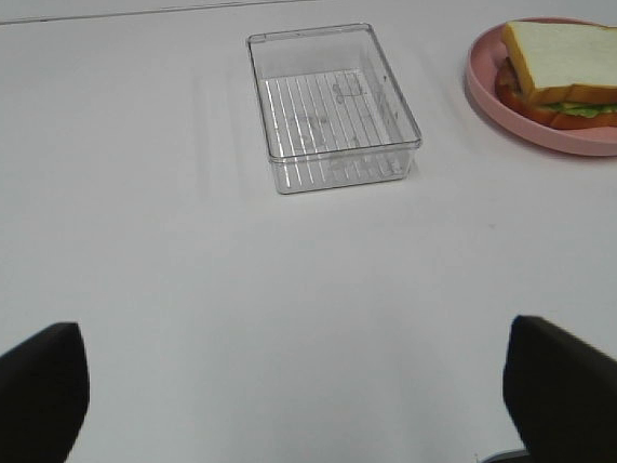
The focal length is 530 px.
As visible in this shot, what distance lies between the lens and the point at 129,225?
45.3 cm

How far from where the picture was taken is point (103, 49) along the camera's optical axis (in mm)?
618

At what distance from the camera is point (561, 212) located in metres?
0.47

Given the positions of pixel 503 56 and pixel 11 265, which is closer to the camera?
pixel 11 265

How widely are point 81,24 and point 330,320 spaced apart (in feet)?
1.65

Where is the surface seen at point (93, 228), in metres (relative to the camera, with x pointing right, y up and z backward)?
(-0.183, 0.002, -0.451)

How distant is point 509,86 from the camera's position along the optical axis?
1.758ft

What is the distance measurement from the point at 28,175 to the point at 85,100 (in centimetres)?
11.5

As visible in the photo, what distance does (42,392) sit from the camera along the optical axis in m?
0.10

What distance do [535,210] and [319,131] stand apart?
21.2cm

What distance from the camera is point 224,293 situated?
1.353 feet

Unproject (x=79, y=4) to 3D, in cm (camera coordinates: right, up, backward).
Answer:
(-29.5, 29.2, -67.8)

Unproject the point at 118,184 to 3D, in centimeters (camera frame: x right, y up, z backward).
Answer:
(-17.3, 4.3, -48.3)

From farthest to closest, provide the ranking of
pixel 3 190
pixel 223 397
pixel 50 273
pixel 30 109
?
pixel 30 109, pixel 3 190, pixel 50 273, pixel 223 397

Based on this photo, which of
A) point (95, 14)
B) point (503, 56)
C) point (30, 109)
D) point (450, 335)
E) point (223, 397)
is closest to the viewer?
point (223, 397)

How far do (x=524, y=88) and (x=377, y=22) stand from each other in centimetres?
22.4

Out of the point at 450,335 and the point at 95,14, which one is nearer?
the point at 450,335

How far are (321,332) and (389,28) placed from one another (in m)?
0.42

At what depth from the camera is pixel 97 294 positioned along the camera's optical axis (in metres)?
0.41

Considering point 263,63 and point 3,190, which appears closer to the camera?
point 3,190

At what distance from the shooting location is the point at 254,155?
0.51 meters

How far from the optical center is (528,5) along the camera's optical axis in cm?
68.3

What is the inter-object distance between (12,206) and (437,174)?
38.1 centimetres
